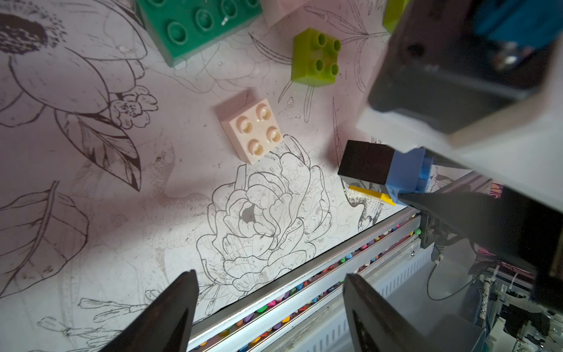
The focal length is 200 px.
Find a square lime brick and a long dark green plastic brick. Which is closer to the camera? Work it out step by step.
Square lime brick: pixel (315, 47), depth ≈ 14.4 cm
Long dark green plastic brick: pixel (186, 26), depth ≈ 10.2 cm
Comparison: 10.2 < 14.4
Closer: long dark green plastic brick
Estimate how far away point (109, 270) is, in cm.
12.1
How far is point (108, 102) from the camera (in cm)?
10.7
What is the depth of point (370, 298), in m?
0.080
